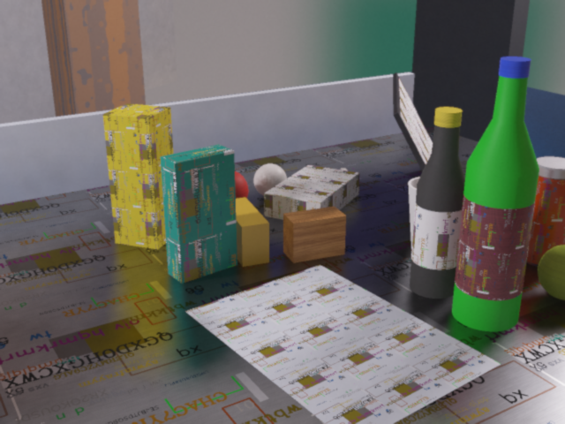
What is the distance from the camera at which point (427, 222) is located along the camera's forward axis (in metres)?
0.84

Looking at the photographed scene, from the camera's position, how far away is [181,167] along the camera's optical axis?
2.797 ft

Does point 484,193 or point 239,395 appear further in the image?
point 484,193

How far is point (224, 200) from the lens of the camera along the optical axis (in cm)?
91.0

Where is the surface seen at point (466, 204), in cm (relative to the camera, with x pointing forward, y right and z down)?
(77.2, 20.3, -0.8)

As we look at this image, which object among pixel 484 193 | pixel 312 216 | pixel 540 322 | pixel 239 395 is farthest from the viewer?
pixel 312 216

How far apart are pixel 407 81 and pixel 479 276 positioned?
0.97 metres

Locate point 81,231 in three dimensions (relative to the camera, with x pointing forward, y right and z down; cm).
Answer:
(106.4, -30.5, 3.0)

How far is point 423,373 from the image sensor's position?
721 mm

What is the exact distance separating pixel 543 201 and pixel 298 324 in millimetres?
367

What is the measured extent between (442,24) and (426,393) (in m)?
2.54

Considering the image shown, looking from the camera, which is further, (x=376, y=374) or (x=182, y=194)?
(x=182, y=194)

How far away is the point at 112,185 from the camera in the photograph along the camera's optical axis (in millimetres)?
989

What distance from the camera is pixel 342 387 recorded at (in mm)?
699

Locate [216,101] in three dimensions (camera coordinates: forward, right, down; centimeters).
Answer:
(141.8, -13.3, -22.5)

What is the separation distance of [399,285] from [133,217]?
38.5 cm

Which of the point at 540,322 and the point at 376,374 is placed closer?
the point at 376,374

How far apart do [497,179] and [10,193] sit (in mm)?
890

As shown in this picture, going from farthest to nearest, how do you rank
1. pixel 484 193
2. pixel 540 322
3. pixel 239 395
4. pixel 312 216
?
pixel 312 216 > pixel 540 322 > pixel 484 193 > pixel 239 395

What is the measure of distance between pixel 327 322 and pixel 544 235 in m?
0.33

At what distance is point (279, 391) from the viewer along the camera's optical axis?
69.3 centimetres

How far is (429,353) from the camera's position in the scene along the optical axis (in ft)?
2.48

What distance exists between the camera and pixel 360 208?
1.16 m
